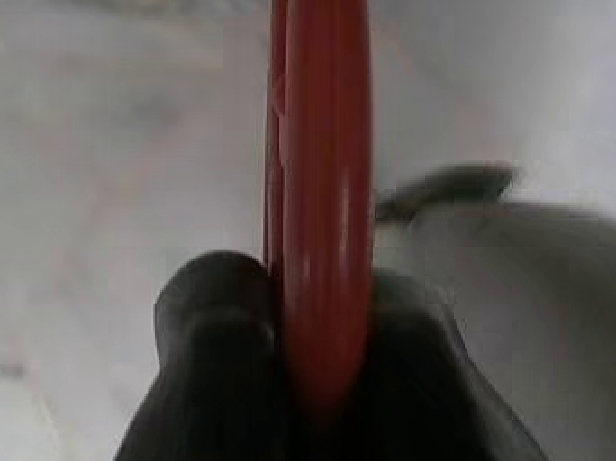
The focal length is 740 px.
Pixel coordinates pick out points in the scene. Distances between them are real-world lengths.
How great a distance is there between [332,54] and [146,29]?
573mm

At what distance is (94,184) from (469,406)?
58.2cm

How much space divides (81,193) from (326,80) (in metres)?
0.58

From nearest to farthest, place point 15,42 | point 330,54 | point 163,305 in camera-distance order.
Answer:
point 330,54
point 163,305
point 15,42

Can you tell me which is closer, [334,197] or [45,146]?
[334,197]

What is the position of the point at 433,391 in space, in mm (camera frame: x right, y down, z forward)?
(11, 14, 65)

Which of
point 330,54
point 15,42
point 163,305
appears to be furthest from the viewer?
point 15,42

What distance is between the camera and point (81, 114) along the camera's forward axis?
603mm

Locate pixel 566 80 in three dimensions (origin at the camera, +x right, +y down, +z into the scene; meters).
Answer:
(0.216, -0.127, 0.640)

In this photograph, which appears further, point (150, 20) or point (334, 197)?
point (150, 20)

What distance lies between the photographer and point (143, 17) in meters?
0.60

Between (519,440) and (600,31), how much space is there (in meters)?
0.64

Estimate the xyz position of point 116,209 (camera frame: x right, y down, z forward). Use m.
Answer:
(-0.164, -0.018, 0.615)

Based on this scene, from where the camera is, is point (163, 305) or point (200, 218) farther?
point (200, 218)

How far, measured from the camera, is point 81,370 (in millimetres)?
628

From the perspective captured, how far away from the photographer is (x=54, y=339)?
623 mm

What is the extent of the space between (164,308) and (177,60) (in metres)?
0.55

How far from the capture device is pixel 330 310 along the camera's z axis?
0.218 feet

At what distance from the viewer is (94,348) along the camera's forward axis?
0.63m

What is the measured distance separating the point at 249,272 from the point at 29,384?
23.84 inches

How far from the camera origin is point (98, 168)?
23.98 inches

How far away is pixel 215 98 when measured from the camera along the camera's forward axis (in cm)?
61.1

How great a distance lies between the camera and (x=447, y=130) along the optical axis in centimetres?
63.2
